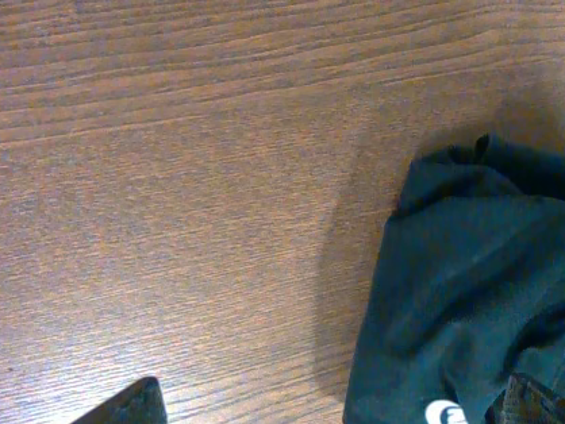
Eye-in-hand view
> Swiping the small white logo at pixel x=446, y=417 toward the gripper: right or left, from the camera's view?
left
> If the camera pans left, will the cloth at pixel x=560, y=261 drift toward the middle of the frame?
no
